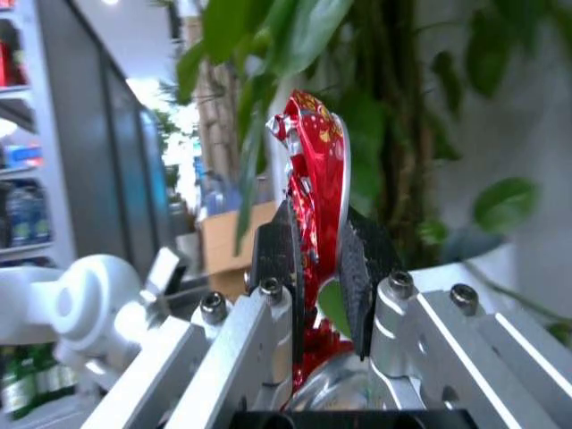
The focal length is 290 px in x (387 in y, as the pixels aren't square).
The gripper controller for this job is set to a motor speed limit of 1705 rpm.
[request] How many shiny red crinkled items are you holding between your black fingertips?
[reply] Just one
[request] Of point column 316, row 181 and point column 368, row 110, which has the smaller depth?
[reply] point column 316, row 181
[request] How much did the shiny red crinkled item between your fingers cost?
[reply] I can't tell its price from the photo.
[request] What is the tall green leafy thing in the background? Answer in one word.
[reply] Plant
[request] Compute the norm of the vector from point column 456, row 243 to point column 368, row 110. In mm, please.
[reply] 192 mm
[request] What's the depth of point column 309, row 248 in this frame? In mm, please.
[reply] 119 mm
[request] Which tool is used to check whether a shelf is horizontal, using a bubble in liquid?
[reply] A spirit level
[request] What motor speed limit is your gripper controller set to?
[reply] 1705 rpm
